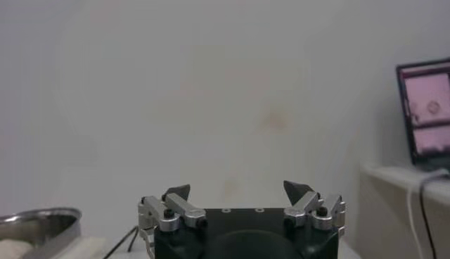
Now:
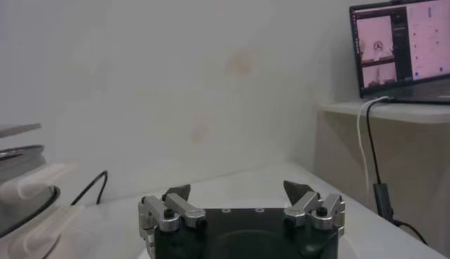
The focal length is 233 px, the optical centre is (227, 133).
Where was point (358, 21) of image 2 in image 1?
[407, 80]
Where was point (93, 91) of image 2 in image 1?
[134, 145]
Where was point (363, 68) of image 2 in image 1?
[415, 131]
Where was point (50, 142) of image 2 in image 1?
[93, 190]
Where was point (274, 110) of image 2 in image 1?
[311, 170]
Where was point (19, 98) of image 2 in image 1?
[73, 149]
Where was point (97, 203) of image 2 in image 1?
[128, 251]
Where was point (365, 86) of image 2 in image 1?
[419, 152]
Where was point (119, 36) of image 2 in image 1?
[160, 96]
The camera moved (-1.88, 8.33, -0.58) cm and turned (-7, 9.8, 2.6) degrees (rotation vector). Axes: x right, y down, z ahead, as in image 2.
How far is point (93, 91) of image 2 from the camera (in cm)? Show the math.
In image 1: (134, 145)
Lens distortion: small
Corrected for the turn = (134, 145) rotated by (7, -9.8, -2.6) degrees = (84, 122)
Shift in y = 122 − 91 = 31 px
Pixels from centre = 122 − 133 = -11 px
Depth = (focal length × move down − pixels from centre × move ahead) / shift = (233 × 8.33 − (-11) × (-0.58)) / 31 = (1940.89 − 6.38) / 31 = 1934.51 / 31 = 62.4 cm
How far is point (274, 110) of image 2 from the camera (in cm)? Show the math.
In image 1: (311, 170)
Lens distortion: small
Corrected for the turn = (311, 170) rotated by (7, -9.8, -2.6) degrees = (268, 137)
Shift in y = 137 − 110 = 27 px
Pixels from centre = 137 − 133 = 4 px
Depth = (focal length × move down − pixels from centre × move ahead) / shift = (233 × 8.33 − 4 × (-0.58)) / 27 = (1940.89 − (-2.32)) / 27 = 1943.21 / 27 = 72.0 cm
